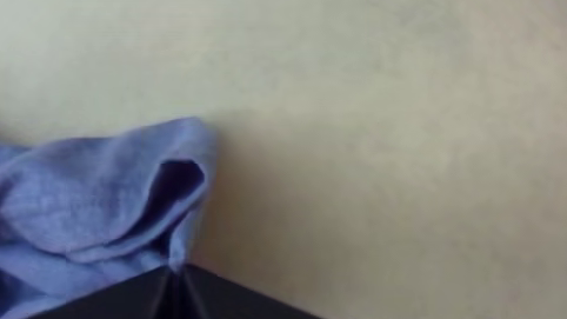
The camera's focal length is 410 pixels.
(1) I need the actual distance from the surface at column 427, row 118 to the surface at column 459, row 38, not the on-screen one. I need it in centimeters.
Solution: 4.9 cm
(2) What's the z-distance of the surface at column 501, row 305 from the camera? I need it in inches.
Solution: 5.9 in
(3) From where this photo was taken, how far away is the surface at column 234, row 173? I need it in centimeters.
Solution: 18.6 cm
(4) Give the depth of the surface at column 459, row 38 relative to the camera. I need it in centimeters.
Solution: 18.8 cm
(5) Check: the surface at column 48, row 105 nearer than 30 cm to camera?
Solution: Yes
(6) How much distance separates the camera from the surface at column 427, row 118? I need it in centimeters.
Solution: 17.9 cm
